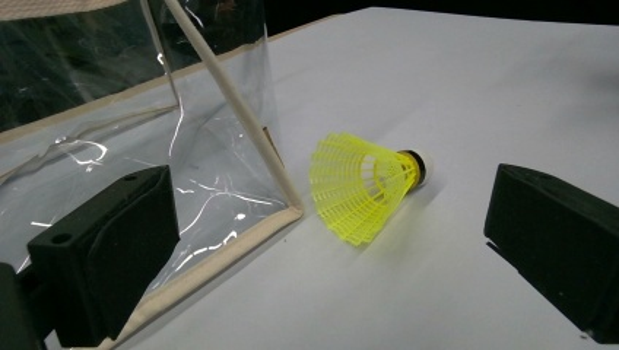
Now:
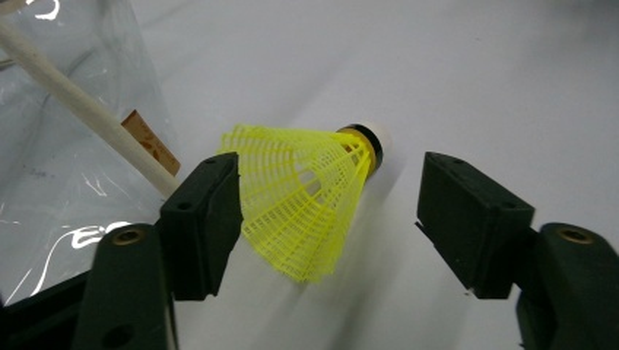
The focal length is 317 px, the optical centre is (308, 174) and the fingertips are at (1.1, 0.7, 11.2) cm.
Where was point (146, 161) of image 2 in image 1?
[271, 154]
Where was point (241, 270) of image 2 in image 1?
[316, 239]
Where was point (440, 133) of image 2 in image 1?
[476, 168]
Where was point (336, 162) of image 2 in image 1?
[395, 176]
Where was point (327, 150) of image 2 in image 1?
[389, 166]
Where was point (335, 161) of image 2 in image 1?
[394, 175]
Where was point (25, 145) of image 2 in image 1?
[185, 151]
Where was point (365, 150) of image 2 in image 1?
[413, 172]
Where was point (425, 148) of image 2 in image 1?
[462, 177]
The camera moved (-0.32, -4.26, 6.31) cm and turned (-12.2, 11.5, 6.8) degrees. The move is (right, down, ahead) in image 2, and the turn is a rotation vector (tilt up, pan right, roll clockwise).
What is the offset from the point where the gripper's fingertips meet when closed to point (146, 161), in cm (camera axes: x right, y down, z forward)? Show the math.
Match in image 1: (271, 154)
Lens distortion: small
With the camera's turn undone = (271, 154) rotated by (12.2, -11.5, -6.8) degrees = (195, 91)
Shift in y = 91 − 161 = -70 px
Pixels from centre = 91 − 174 = -83 px
Depth = (focal length × move down − pixels from centre × move ahead) / shift = (317 × (-4.26) − (-83) × 6.31) / (-70) = (-1350.42 − (-523.73)) / (-70) = -826.69 / (-70) = 11.8 cm
Right of the camera = (x − centre x) × depth / focal length = (146 − 308) × 11.8 / 317 = -6.0 cm
Down from the camera = (y − centre y) × depth / focal length = (161 − 174) × 11.8 / 317 = -0.5 cm
From the fingertips = (right, down, depth) − fingertips = (-6.0, -0.5, 11.8) − (1.1, 0.7, 11.2) = (-7.1, -1.2, 0.6) cm
If I closed now, would that point be between the fingertips? no
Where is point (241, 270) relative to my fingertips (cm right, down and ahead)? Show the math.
Match in image 1: (316, 239)
Lens distortion: small
With the camera's turn undone = (316, 239) rotated by (12.2, -11.5, -6.8) degrees = (256, 173)
Shift in y = 173 − 270 = -97 px
Pixels from centre = 173 − 174 = -1 px
Depth = (focal length × move down − pixels from centre × move ahead) / shift = (317 × (-4.26) − (-1) × 6.31) / (-97) = (-1350.42 − (-6.31)) / (-97) = -1344.11 / (-97) = 13.9 cm
Right of the camera = (x − centre x) × depth / focal length = (241 − 308) × 13.9 / 317 = -2.9 cm
Down from the camera = (y − centre y) × depth / focal length = (270 − 174) × 13.9 / 317 = 4.2 cm
From the fingertips = (right, down, depth) − fingertips = (-2.9, 4.2, 13.9) − (1.1, 0.7, 11.2) = (-4.0, 3.5, 2.7) cm
If I closed now, would that point be between the fingertips? no
